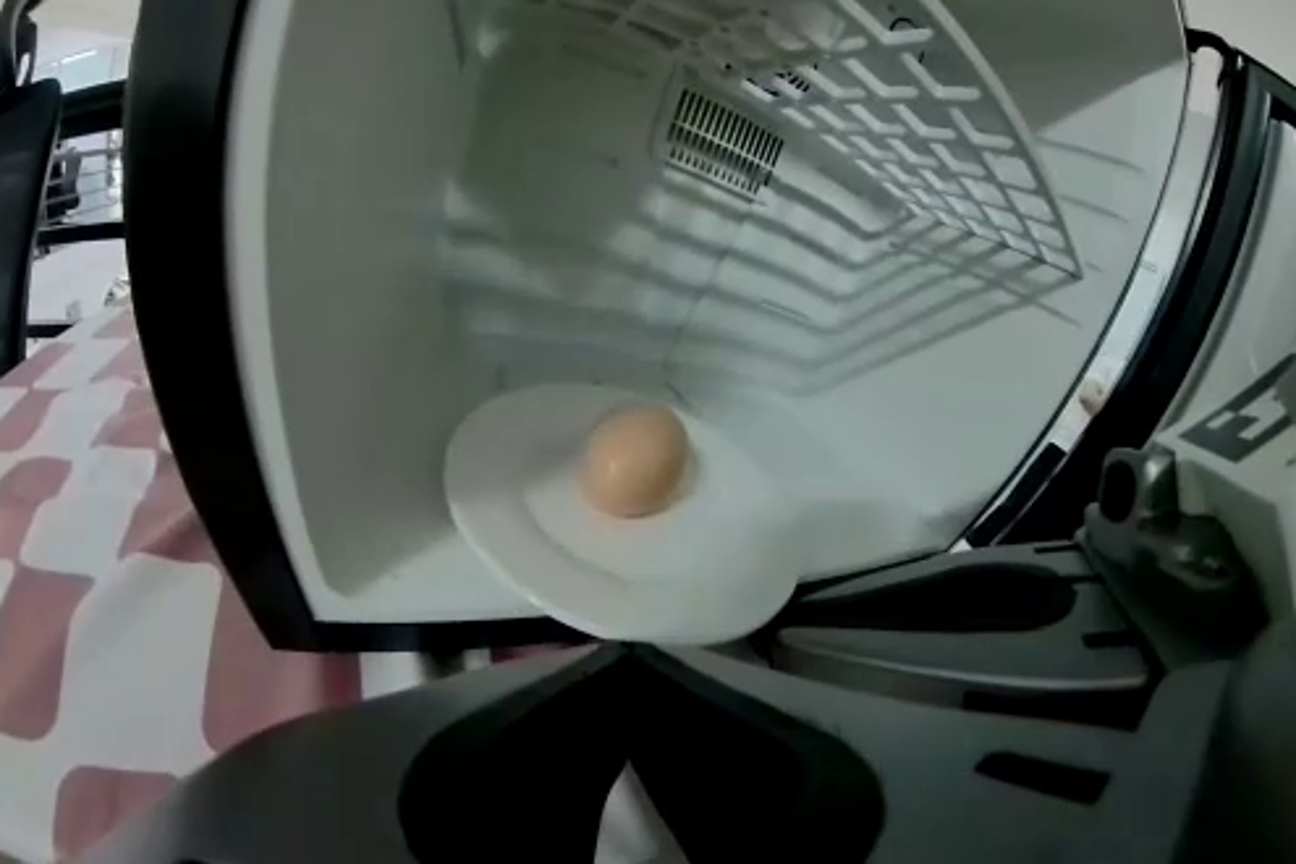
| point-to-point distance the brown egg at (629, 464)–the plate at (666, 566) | 40 millimetres |
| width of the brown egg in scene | 40 millimetres |
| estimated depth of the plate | 143 millimetres |
